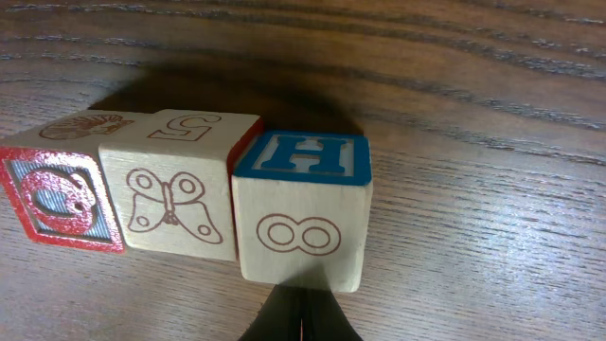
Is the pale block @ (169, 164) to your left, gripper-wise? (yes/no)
yes

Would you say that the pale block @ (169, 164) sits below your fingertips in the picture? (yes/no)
No.

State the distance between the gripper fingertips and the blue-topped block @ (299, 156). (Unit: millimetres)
Close to 44 mm.

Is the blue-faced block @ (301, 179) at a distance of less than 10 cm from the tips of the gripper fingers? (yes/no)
yes

